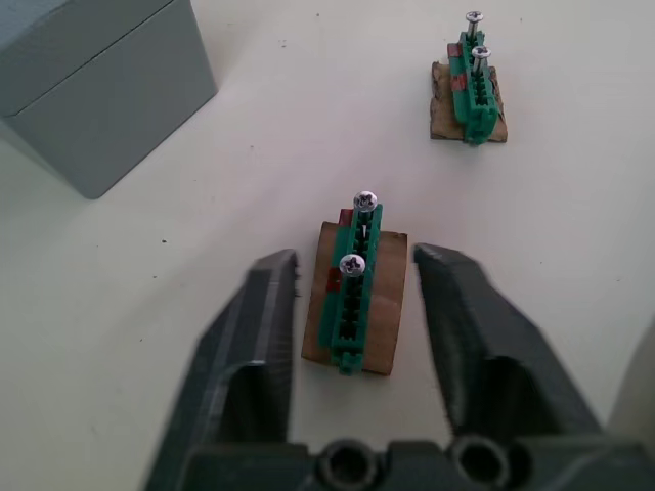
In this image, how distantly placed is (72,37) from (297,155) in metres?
0.073

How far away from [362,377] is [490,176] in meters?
0.078

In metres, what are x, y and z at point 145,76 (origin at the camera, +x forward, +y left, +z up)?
(0.134, 0.062, 0.056)

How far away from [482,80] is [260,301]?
4.52 inches

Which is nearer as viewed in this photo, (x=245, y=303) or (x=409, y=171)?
(x=245, y=303)

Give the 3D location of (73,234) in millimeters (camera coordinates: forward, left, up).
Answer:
(132, 85, 3)

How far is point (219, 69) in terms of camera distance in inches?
6.47

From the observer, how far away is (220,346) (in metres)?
0.067

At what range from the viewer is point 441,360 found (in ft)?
0.271

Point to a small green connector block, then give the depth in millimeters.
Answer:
(353, 297), 103 millimeters

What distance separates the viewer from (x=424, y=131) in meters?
0.144

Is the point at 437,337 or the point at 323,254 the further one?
the point at 323,254

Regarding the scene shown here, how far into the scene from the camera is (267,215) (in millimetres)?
132

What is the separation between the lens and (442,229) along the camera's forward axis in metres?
0.125

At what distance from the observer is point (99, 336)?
115 millimetres

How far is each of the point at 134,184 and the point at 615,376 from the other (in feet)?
0.518

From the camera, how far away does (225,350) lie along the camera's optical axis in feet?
0.219

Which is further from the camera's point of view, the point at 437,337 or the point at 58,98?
the point at 58,98
